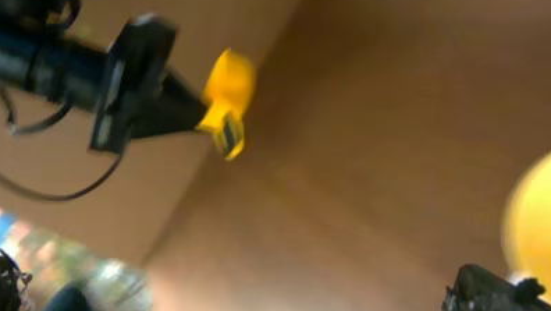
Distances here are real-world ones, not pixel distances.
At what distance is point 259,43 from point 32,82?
714 millimetres

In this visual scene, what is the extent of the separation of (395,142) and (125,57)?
349mm

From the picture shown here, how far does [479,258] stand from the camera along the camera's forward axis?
415mm

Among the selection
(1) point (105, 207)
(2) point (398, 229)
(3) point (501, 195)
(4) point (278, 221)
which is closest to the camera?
(3) point (501, 195)

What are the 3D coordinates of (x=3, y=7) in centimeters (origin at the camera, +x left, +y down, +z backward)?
(20.6, -11.1, -31.8)

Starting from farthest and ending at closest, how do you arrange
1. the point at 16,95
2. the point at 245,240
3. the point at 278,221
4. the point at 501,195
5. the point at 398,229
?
the point at 16,95
the point at 245,240
the point at 278,221
the point at 398,229
the point at 501,195

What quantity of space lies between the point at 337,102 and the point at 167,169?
1.521ft

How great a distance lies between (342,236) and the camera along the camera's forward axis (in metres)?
0.558

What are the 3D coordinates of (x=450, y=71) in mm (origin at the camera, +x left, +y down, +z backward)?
(-205, -99, -543)

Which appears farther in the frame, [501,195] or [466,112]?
[466,112]

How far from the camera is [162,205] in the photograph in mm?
1014

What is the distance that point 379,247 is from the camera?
50.7 cm

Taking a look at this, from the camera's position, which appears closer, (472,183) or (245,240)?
(472,183)

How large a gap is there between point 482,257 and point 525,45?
0.226 meters

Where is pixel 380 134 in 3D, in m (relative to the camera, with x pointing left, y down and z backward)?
(-0.132, -0.028, -0.586)

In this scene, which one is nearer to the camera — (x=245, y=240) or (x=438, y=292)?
(x=438, y=292)

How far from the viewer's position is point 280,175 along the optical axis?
0.728 meters

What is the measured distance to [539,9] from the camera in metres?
0.485

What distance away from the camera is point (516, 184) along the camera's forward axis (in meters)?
0.419

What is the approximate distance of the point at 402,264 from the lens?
474 mm

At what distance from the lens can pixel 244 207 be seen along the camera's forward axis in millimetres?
768

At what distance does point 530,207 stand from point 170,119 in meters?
0.269

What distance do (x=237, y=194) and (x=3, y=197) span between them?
0.488 metres
